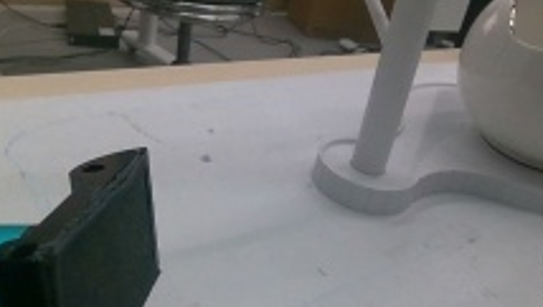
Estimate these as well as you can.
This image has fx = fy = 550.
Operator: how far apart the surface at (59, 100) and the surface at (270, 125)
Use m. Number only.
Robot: 0.130
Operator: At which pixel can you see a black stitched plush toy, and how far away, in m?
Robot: can't see any black stitched plush toy
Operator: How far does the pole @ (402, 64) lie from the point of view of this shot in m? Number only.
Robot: 0.277
